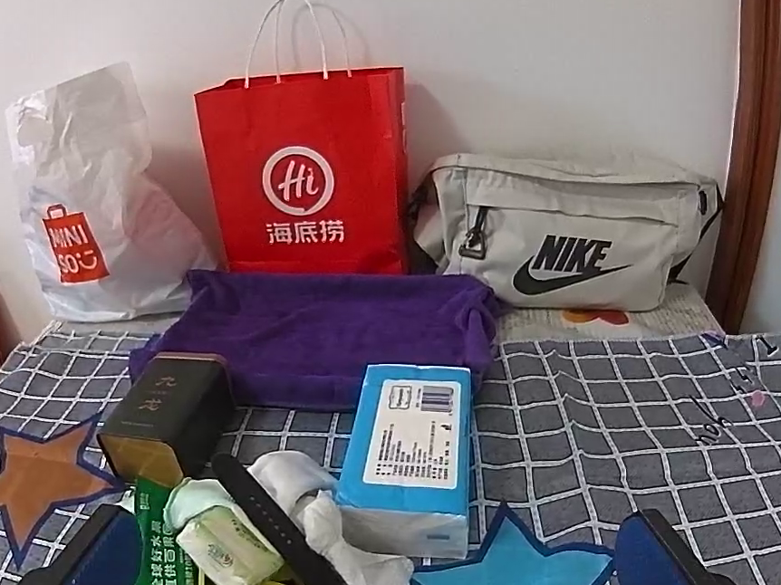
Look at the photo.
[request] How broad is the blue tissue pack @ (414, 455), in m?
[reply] I'd say 0.088 m.
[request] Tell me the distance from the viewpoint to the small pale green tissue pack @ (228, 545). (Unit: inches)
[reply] Around 12.7 in.
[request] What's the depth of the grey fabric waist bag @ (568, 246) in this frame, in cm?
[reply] I'd estimate 61.3 cm.
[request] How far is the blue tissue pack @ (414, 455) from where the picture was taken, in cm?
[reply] It's about 39.3 cm away.
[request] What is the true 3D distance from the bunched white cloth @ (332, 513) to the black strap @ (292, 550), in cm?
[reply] About 3.7 cm.
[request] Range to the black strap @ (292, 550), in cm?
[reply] 34.6 cm, roughly.
